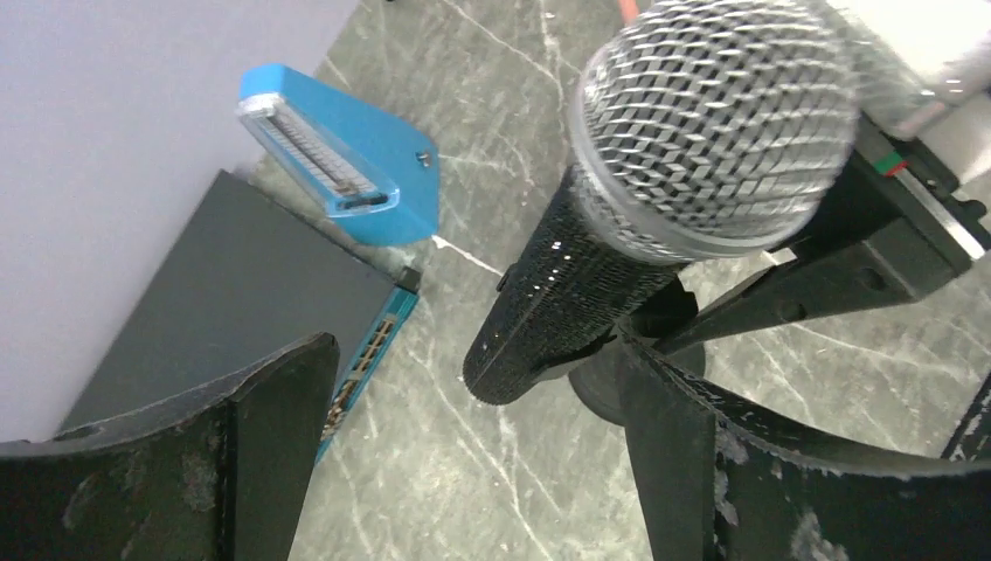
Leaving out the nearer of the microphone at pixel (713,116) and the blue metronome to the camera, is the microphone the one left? no
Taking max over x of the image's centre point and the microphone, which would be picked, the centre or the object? the object
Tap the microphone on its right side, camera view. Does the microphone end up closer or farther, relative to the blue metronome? closer
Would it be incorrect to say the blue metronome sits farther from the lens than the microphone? no
